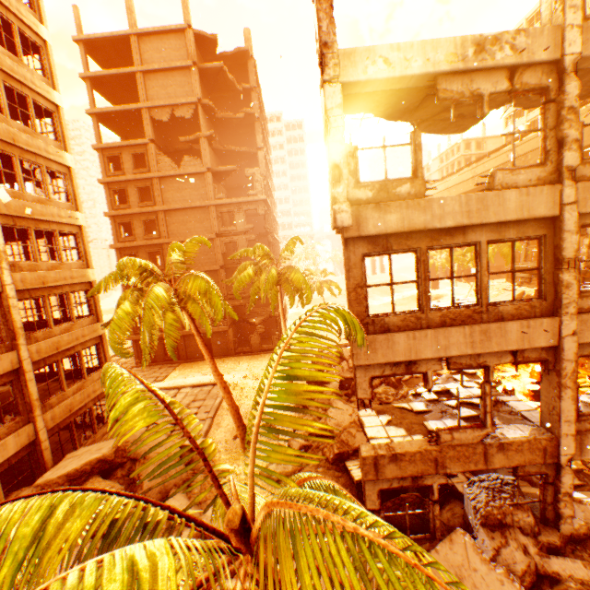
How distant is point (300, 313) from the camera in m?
51.3

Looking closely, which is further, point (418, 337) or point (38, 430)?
point (38, 430)

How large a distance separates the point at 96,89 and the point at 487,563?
41.8 metres

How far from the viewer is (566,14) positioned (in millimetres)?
6016

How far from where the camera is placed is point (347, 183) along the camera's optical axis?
21.0ft

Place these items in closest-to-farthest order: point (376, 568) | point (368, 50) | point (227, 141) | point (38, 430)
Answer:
point (376, 568) → point (368, 50) → point (38, 430) → point (227, 141)

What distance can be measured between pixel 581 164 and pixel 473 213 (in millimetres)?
2614

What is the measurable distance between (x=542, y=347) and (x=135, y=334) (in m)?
32.5

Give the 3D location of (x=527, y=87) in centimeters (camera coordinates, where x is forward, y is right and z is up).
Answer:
(635, 501, 447)

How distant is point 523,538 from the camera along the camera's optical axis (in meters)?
7.37

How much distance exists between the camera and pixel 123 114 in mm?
28156

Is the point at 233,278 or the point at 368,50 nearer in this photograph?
the point at 368,50

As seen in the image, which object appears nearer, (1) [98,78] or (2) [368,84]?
(2) [368,84]

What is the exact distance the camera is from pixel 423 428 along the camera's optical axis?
324 inches

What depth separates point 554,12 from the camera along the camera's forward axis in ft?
20.4

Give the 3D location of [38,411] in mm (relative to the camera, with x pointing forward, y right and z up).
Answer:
(12055, -10491, -4765)

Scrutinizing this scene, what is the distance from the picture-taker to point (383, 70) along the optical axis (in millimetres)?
6199

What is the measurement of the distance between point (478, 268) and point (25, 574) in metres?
8.27

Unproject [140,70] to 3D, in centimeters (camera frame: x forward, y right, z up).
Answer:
(2691, -1408, 2047)

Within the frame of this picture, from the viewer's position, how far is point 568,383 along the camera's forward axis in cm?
700

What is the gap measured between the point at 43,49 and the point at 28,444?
18406 millimetres

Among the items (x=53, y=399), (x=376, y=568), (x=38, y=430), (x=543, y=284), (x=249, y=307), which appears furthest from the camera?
(x=249, y=307)

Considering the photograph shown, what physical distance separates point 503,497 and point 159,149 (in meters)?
35.3
